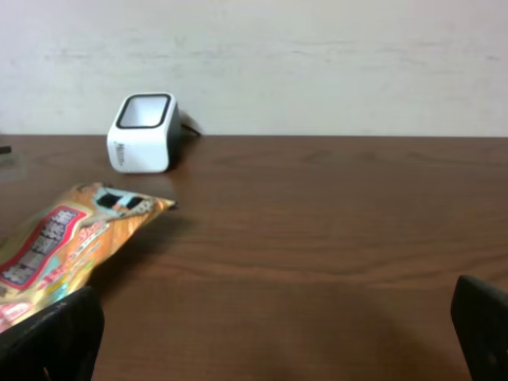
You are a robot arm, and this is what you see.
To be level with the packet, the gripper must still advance 16.5 centimetres.
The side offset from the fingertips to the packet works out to 20.3 centimetres to the left.
